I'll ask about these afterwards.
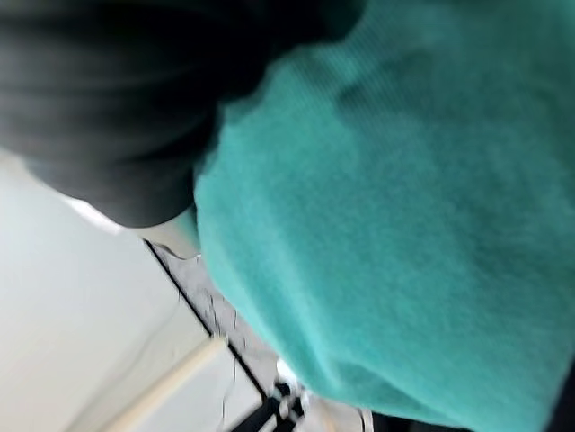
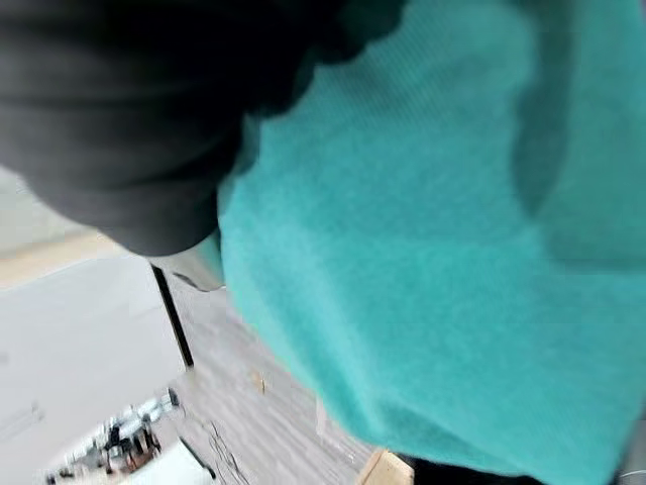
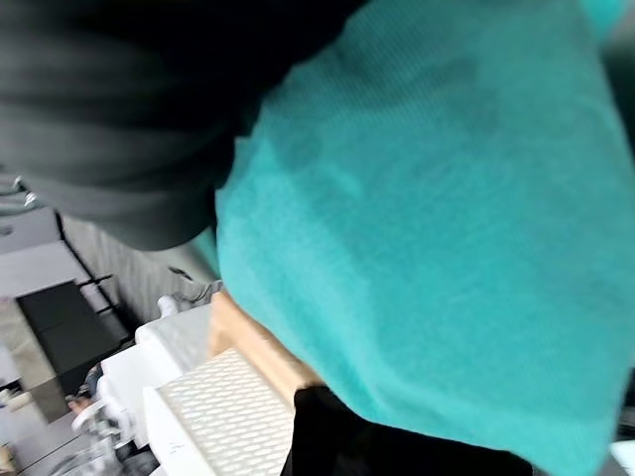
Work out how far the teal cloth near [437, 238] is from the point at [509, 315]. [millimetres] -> 30 mm
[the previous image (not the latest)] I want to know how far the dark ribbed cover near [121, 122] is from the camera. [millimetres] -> 72 mm
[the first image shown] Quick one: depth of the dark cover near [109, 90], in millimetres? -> 69 mm
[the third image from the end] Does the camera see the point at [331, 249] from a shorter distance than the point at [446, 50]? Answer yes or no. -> no
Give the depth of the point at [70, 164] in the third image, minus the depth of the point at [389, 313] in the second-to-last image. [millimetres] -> -20 mm
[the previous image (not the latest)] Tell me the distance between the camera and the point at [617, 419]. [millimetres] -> 82 mm
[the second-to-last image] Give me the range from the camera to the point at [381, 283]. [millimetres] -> 90 mm
